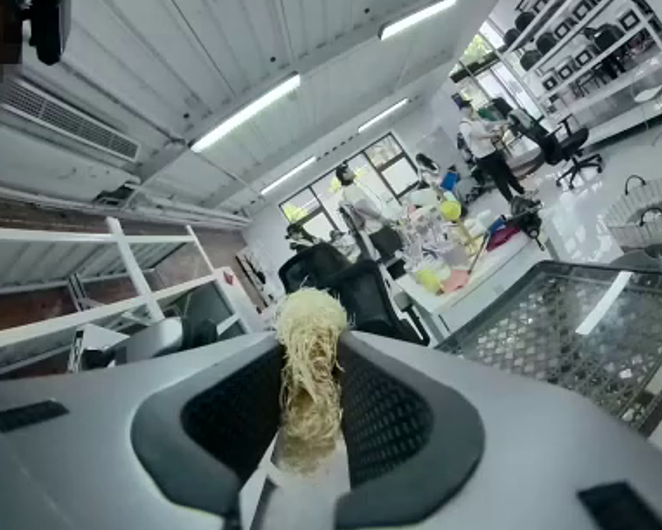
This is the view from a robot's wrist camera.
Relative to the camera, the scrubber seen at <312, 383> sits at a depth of 99 millimeters.
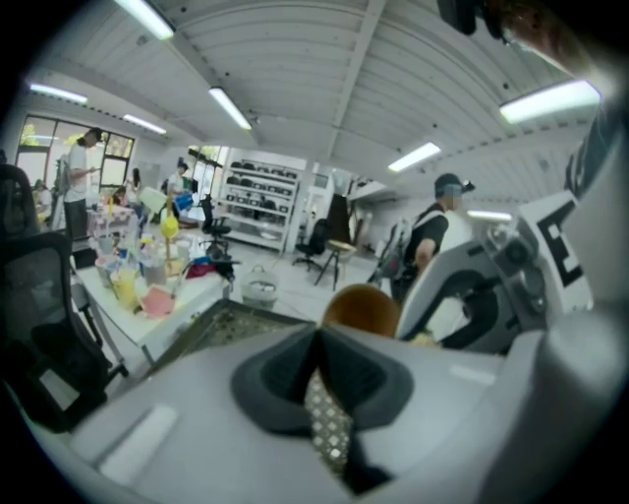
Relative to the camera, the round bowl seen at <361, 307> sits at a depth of 145 millimeters.
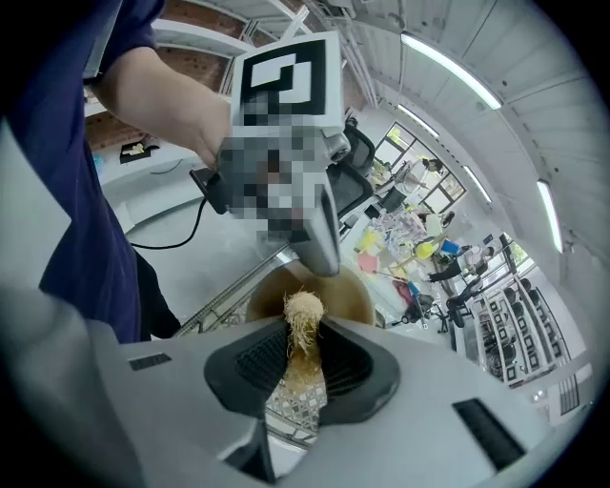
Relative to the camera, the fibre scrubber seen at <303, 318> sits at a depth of 92 millimeters.
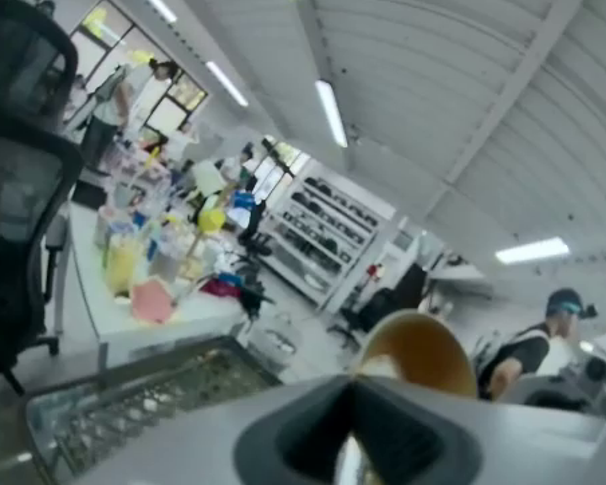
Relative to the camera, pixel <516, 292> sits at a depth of 2570 millimeters.
